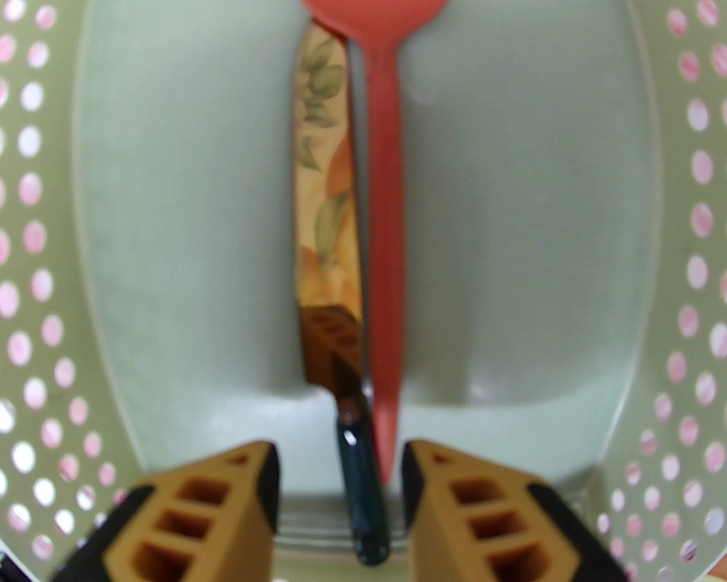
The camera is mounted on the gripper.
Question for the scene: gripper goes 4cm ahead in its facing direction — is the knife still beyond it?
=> nope
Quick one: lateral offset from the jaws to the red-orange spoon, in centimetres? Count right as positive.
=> 0.7
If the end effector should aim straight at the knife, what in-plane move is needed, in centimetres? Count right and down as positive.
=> (-0.5, -3.7)
